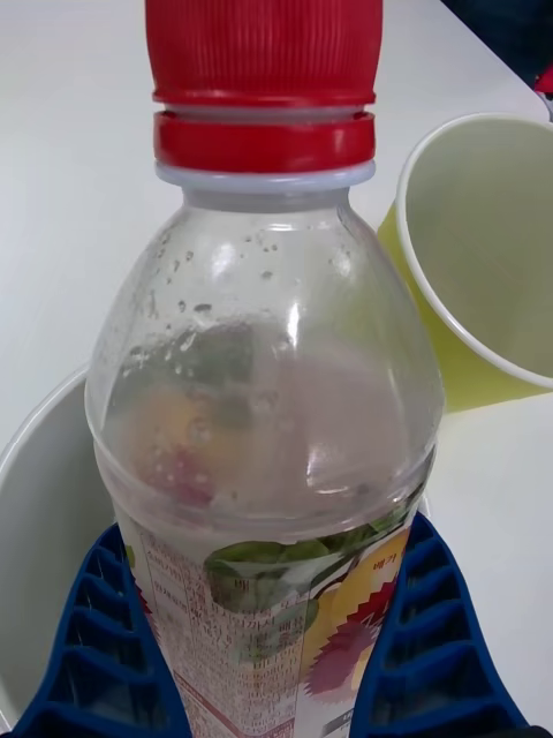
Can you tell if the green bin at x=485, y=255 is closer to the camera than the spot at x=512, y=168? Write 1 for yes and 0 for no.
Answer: 0
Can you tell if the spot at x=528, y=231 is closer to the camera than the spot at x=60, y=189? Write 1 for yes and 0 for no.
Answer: 1
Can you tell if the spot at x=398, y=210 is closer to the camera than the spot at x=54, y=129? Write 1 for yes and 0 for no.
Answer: 1
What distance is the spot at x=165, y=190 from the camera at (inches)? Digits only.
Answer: 19.0
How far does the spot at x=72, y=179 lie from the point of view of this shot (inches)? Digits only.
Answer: 18.3
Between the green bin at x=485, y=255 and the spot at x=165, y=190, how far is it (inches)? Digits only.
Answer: 13.1
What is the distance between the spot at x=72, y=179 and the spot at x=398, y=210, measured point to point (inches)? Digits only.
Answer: 14.0
